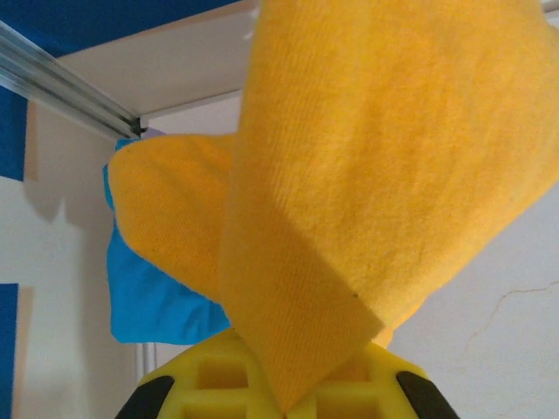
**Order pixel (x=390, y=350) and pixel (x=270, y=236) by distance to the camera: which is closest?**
Pixel (x=270, y=236)

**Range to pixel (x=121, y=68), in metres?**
0.416 m

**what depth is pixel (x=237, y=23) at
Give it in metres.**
0.366 m

